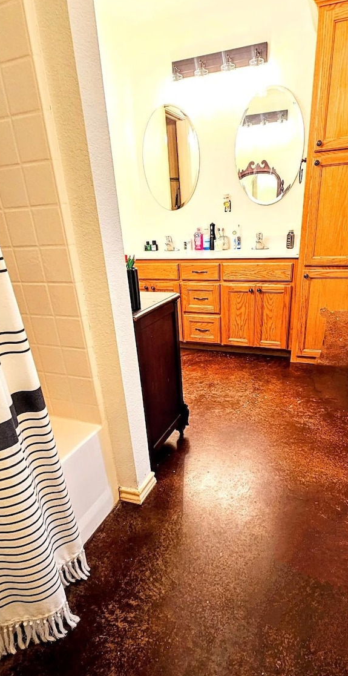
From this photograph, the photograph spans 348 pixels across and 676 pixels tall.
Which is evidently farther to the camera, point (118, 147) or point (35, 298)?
point (118, 147)

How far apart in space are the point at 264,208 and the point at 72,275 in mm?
2148

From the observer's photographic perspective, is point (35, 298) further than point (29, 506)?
Yes

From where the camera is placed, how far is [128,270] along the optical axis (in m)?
1.28

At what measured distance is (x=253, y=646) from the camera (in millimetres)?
957

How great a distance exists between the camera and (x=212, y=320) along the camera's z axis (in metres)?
2.73

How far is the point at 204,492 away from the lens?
1479 mm

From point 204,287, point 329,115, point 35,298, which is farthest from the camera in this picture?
point 204,287

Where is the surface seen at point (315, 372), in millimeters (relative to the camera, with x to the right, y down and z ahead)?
(1020, 245, 2392)

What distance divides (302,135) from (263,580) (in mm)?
2821

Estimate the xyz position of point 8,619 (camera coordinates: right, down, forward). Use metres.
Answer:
(-0.47, 0.79, 0.96)

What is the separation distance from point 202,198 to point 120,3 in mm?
1437

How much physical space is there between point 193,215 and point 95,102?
2.09 metres

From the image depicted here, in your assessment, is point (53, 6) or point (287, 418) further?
point (287, 418)

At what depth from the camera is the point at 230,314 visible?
105 inches

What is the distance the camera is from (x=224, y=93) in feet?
8.38

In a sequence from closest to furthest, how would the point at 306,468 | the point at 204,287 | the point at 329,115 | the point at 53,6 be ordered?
the point at 53,6 < the point at 306,468 < the point at 329,115 < the point at 204,287

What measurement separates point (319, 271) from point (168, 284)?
1.17 meters

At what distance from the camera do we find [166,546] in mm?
1256

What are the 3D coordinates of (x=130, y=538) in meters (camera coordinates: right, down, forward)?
(-0.17, 0.77, 1.30)

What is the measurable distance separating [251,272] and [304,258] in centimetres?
38

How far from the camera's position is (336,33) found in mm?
1785

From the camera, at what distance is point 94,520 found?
133 centimetres
